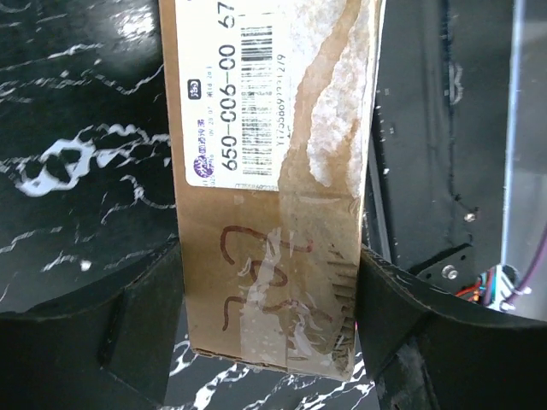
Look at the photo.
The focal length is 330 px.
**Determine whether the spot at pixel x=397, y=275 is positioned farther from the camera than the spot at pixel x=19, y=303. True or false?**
false

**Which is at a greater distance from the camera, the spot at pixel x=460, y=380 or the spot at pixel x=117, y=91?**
spot at pixel x=117, y=91

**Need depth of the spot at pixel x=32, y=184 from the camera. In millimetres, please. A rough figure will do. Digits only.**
181

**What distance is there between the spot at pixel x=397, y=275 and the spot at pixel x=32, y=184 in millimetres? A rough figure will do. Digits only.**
190

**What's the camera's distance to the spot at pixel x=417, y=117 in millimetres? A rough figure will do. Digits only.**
246

